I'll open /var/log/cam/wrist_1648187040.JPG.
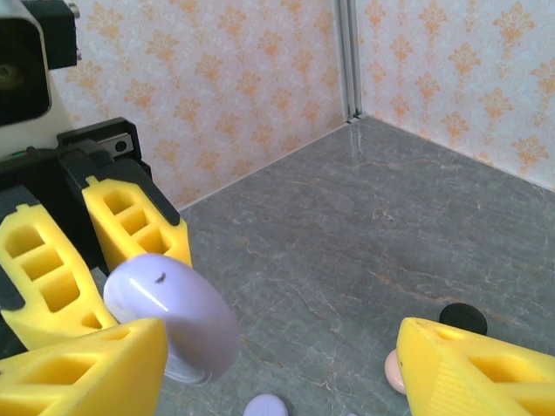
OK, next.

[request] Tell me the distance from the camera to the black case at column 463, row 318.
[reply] Approximately 15.2 inches
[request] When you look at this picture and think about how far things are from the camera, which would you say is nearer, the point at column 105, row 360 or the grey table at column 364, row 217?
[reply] The point at column 105, row 360
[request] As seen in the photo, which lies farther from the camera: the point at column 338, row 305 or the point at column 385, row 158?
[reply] The point at column 385, row 158
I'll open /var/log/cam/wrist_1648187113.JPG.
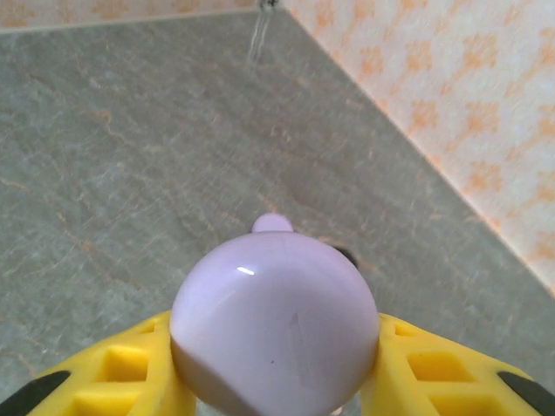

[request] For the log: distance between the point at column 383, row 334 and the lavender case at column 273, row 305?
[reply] Approximately 1.1 inches
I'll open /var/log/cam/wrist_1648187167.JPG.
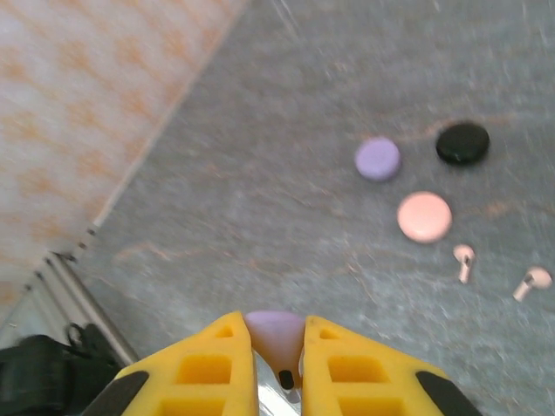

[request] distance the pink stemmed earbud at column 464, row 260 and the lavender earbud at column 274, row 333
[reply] Approximately 11.2 inches
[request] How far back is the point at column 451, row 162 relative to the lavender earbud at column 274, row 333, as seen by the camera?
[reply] Approximately 10.4 inches
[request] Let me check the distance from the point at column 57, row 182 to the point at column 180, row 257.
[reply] Approximately 12.3 inches
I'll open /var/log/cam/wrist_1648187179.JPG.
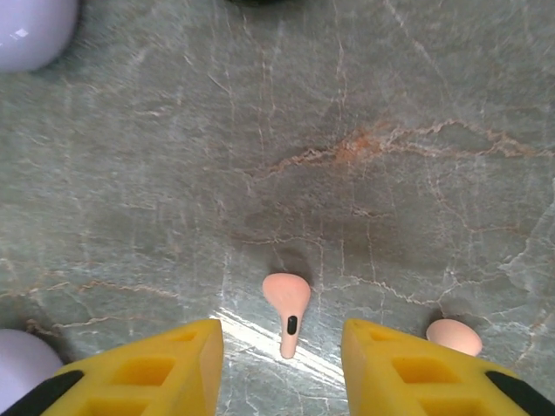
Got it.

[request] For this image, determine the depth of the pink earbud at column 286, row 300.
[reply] Approximately 4.4 inches
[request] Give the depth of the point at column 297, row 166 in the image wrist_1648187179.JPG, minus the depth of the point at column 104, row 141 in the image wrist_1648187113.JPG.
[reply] -11.6 inches
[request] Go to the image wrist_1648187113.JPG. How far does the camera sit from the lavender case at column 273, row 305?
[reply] Approximately 2.8 inches
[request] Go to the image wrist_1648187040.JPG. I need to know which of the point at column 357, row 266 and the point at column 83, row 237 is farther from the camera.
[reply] The point at column 357, row 266
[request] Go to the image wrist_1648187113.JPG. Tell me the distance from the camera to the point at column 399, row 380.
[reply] Approximately 2.4 inches
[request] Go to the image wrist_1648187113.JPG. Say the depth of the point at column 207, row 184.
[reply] Approximately 16.6 inches
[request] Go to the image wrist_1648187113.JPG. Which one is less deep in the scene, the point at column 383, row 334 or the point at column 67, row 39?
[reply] The point at column 383, row 334
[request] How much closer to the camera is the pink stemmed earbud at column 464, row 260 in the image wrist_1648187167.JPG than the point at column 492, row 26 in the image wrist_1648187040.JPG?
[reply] 8.2 inches
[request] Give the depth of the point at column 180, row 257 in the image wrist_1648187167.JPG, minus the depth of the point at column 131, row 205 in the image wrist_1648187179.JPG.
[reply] 14.2 inches
